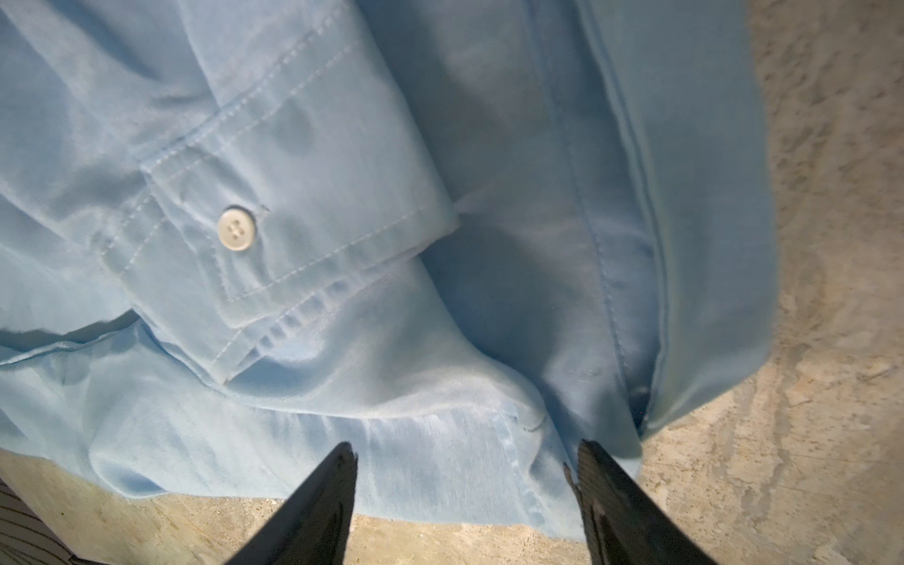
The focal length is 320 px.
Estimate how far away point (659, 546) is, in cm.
5.4
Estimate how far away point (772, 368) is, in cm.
9.4
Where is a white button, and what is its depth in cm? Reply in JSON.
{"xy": [237, 224], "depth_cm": 9.1}
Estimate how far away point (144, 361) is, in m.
0.147
